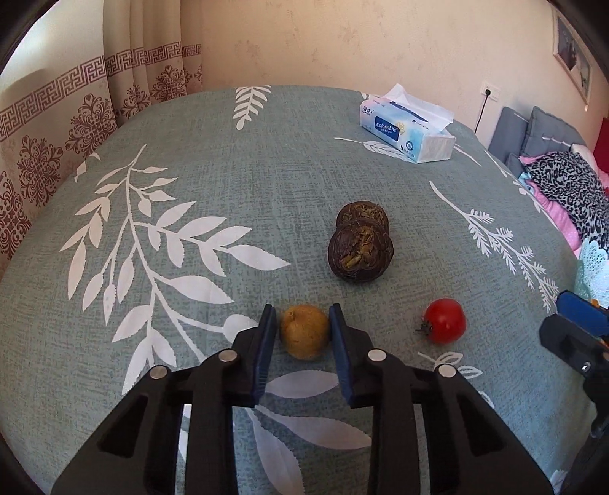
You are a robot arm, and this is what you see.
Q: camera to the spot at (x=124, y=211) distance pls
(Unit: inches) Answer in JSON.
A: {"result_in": 6.6}
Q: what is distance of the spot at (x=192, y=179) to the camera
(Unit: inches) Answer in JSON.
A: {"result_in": 8.0}
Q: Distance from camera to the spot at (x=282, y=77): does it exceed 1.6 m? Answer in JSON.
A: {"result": false}
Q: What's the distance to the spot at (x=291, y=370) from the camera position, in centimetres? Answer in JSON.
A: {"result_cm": 11.2}
